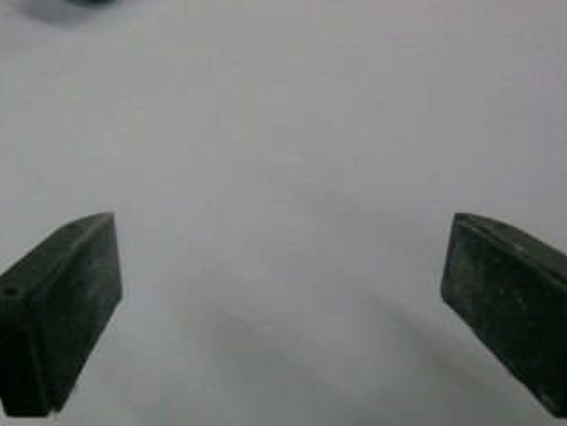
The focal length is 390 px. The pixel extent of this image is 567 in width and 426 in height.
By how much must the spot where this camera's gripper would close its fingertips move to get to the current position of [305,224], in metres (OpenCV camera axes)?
(0.009, -0.002, 0.031)

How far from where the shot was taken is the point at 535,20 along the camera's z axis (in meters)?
0.21

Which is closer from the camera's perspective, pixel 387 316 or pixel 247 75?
pixel 387 316

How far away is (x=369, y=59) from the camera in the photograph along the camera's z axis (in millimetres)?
207

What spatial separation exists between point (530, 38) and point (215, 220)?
7.32 inches

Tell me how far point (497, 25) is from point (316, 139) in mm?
128

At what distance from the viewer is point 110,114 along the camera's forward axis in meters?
0.20

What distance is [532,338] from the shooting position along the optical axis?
74 millimetres

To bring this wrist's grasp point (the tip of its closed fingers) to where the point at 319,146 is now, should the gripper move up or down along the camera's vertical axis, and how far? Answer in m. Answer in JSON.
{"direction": "up", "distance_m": 0.035}

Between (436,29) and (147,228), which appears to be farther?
(436,29)

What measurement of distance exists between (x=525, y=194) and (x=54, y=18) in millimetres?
350

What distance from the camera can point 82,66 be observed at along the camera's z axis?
240 millimetres

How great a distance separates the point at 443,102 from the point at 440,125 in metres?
0.02

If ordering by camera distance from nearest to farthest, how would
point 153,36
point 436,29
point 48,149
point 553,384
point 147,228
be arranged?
point 553,384 → point 147,228 → point 48,149 → point 436,29 → point 153,36

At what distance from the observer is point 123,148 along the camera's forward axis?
0.18m

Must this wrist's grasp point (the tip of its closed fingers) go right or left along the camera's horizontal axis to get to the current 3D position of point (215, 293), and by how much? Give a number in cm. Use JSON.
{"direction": "left", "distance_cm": 2.2}

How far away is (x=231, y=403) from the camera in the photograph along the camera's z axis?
0.354ft

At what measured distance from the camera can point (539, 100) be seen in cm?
17.4

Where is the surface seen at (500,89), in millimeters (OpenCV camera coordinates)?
(97, -56, 181)

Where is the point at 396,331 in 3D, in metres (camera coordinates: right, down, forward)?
(0.033, 0.035, 0.117)

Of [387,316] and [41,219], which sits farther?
[41,219]

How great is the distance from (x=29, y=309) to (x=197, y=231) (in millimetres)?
87

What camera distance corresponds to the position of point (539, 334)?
73 millimetres

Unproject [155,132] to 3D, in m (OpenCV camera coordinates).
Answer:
(-0.064, -0.040, 0.188)

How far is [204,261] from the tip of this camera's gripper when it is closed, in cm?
3.9

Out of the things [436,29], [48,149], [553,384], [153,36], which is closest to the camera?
[553,384]

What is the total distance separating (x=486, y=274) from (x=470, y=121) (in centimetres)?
10.6
